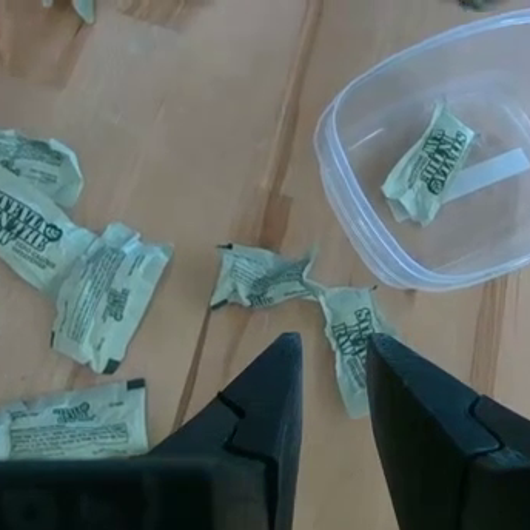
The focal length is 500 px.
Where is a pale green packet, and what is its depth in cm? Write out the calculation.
Pixel: (261, 278)
Opposite edges: (218, 276), (306, 279)
Size in the image = sqrt((306 - 218)^2 + (279 - 276)^2) = 88 px
True size ≈ 3.5 cm
Depth = focal length * true size / size in the image = 500 * 3.5 / 88 = 19.9 cm
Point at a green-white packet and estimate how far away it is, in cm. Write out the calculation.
Pixel: (113, 278)
Opposite edges: (74, 359), (135, 233)
Size in the image = sqrt((135 - 74)^2 + (359 - 233)^2) = 140 px
True size ≈ 5.4 cm
Depth = focal length * true size / size in the image = 500 * 5.4 / 140 = 19.3 cm
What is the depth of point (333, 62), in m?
0.248
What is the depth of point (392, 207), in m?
0.231
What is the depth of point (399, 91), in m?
0.231
